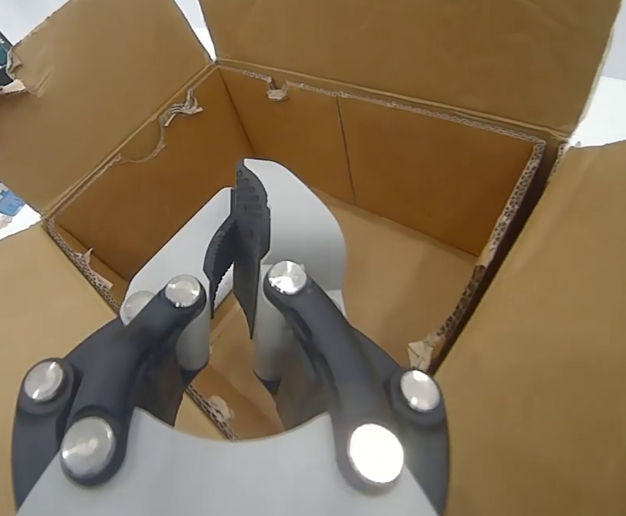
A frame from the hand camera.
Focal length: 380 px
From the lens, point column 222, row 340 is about 15 in away.
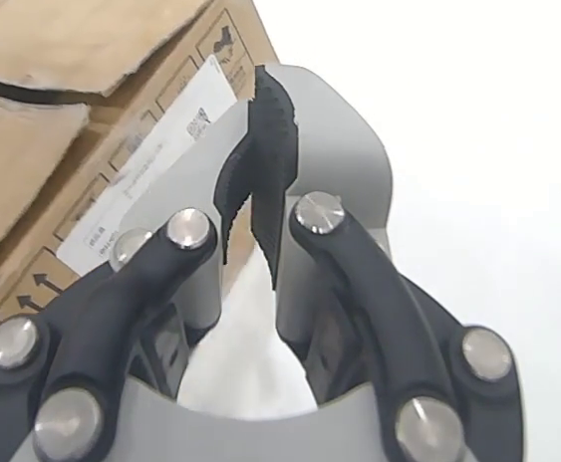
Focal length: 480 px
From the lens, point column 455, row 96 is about 14 in away.
